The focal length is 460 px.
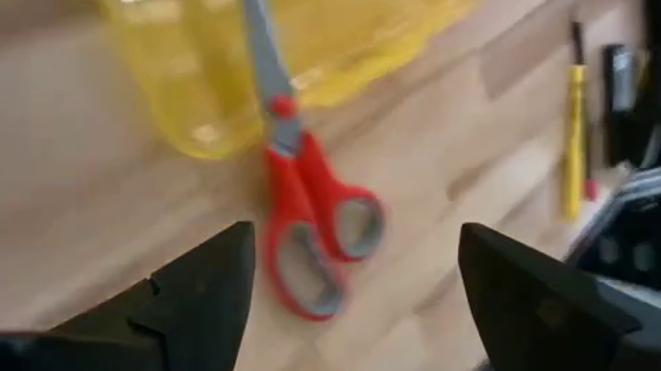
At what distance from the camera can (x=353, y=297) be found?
264 millimetres

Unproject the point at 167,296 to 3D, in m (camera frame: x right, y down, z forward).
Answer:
(-0.025, 0.017, 0.068)

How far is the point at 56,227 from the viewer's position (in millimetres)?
162

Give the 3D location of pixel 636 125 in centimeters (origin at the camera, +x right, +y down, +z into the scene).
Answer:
(29.2, -5.7, 43.0)

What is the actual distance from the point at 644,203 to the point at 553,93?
0.291 meters

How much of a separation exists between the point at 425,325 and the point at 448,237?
0.202 ft

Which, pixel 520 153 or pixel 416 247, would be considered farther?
pixel 520 153

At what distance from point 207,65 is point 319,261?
0.376 ft

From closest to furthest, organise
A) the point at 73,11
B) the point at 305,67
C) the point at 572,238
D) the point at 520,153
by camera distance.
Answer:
the point at 73,11 → the point at 305,67 → the point at 520,153 → the point at 572,238

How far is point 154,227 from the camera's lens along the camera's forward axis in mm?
185

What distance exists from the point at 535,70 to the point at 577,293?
336mm

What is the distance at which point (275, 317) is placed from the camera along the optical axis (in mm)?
230

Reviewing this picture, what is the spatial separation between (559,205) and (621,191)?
120mm

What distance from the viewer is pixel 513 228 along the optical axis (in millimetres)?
369

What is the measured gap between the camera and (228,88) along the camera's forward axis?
196 millimetres

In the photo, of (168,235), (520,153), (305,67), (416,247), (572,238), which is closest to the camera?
(168,235)

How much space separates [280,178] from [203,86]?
0.055 metres

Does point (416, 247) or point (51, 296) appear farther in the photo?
point (416, 247)

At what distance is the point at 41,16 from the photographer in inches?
5.87

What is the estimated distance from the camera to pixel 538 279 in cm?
7.7

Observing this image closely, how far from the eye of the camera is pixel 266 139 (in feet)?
0.694

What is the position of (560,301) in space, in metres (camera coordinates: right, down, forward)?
(0.035, 0.018, 0.070)

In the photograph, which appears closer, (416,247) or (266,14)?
(266,14)
